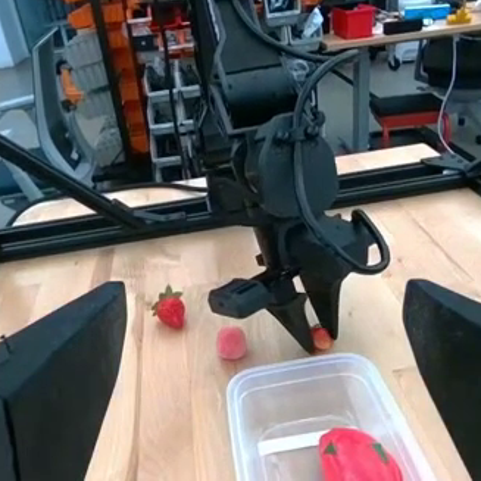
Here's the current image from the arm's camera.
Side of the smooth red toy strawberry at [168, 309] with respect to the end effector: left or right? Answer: left
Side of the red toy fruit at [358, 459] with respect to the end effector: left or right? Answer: right
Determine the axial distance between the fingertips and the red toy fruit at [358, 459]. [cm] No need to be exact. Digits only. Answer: 14
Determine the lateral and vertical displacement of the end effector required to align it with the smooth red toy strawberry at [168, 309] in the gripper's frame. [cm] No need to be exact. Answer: 7 to the left, 22 down
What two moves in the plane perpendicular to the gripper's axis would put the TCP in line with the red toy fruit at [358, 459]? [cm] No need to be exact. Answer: 8 to the right, 21 down
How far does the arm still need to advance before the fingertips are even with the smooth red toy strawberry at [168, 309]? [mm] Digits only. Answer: 351
